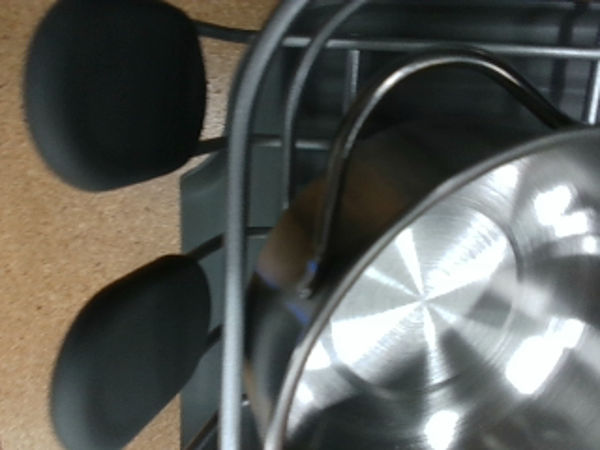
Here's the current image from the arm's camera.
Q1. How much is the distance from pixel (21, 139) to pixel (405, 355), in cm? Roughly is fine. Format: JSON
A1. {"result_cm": 23}

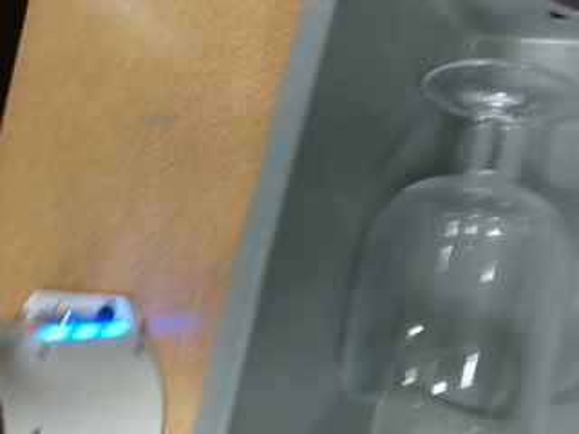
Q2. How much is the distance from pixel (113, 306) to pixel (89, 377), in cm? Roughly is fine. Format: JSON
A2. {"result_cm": 8}

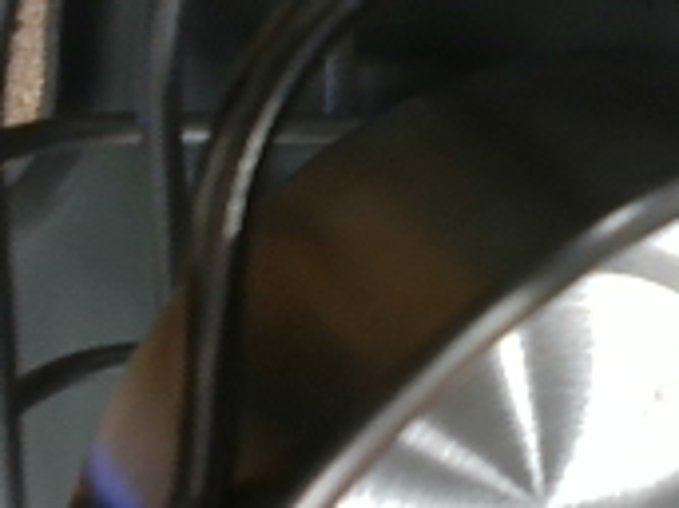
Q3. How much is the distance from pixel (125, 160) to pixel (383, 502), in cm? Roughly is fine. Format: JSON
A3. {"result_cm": 7}

